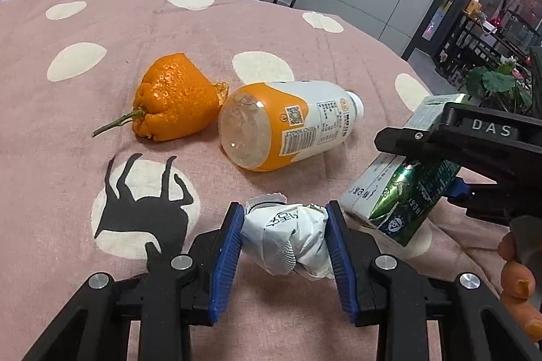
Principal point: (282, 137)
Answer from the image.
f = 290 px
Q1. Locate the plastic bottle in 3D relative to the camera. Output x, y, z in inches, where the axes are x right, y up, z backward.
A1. (0.0, 0.3, -6.8)

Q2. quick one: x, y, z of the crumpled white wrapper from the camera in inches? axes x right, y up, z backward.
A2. (0.0, -1.6, -4.4)

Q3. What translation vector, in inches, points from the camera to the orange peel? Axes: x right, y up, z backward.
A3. (-2.9, 1.0, -6.9)

